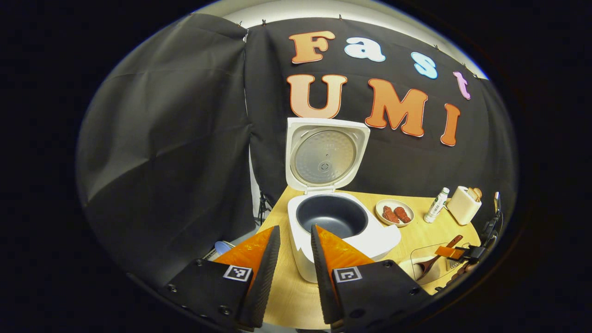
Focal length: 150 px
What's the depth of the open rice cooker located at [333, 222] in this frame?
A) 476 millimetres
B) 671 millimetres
A

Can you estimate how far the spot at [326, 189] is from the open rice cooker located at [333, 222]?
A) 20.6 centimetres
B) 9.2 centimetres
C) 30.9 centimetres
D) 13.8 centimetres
D

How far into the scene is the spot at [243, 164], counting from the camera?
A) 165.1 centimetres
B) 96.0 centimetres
B

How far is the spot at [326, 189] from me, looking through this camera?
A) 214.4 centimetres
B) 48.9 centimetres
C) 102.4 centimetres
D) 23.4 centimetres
B

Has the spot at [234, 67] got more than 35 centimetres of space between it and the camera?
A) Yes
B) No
A

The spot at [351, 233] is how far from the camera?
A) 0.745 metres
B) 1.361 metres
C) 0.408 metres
C

